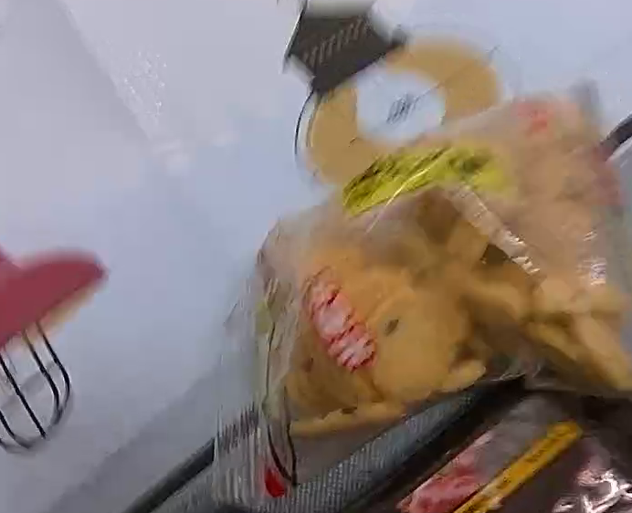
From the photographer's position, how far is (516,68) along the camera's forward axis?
183 mm

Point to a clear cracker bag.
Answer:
(438, 277)

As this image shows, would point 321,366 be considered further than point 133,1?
No

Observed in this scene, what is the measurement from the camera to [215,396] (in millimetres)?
164

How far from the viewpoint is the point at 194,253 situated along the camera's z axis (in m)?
0.181

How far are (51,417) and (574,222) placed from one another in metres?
0.140

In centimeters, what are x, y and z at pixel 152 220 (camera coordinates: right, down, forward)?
(-4.6, -1.1, 18.7)

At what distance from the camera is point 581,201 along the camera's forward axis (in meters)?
0.123

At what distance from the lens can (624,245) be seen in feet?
0.512

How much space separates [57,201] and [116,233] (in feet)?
0.076

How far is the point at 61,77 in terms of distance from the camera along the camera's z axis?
0.198m

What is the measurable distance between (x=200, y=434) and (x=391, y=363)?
0.066 m

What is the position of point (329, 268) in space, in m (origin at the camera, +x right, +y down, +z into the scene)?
(0.002, 0.002, 0.123)

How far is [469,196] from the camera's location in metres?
0.120

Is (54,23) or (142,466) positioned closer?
(142,466)

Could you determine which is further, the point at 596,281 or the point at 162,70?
the point at 162,70

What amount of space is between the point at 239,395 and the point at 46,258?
73 millimetres

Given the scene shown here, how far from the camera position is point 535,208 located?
12.1 centimetres
